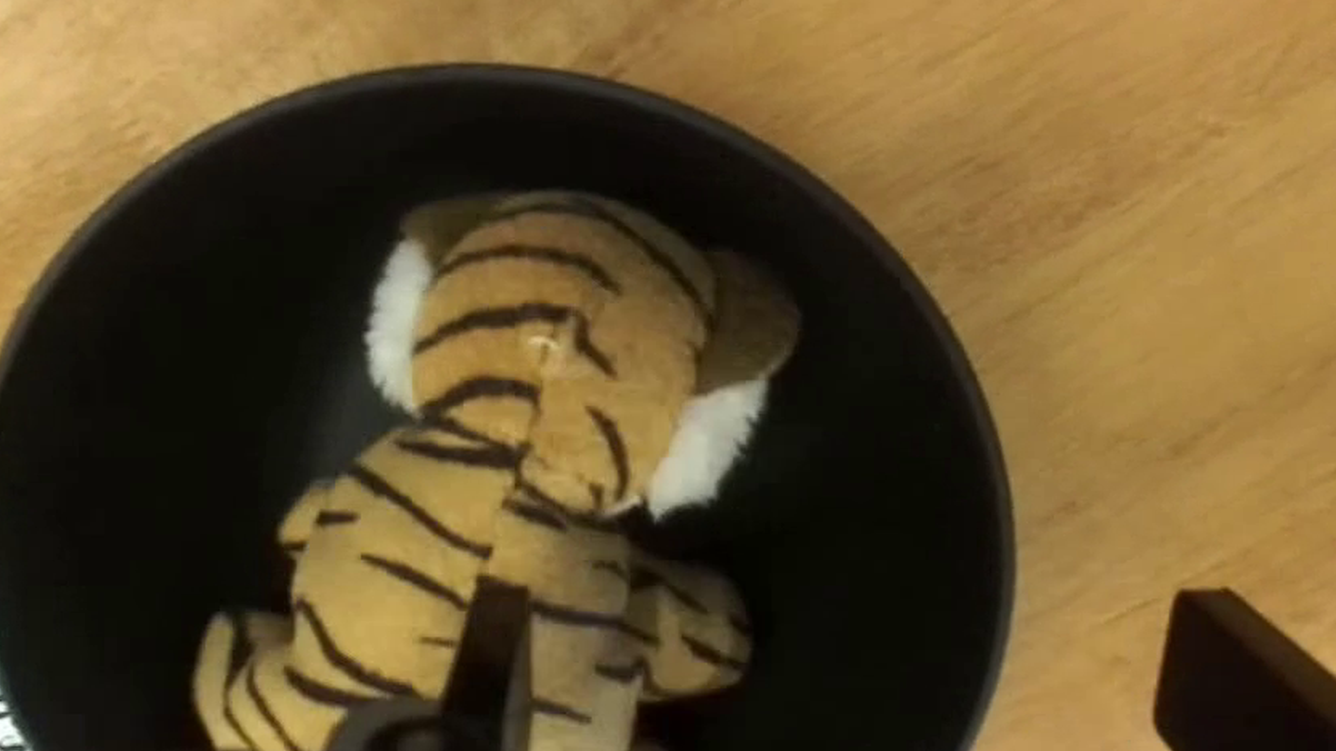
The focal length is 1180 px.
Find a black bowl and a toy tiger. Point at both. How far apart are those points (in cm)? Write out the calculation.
Black bowl: at (178, 385), depth ≈ 21.6 cm
Toy tiger: at (578, 340), depth ≈ 18.7 cm
Offset in the image plane ≈ 7.4 cm
Depth offset = 21.6 - 18.7 = 2.9 cm
Distance = √(offset in the image plane² + depth offset²) = √(7.4² + 2.9²) = 7.9 cm
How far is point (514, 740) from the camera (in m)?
0.132
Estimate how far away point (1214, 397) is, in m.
0.247
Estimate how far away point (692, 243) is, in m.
0.207
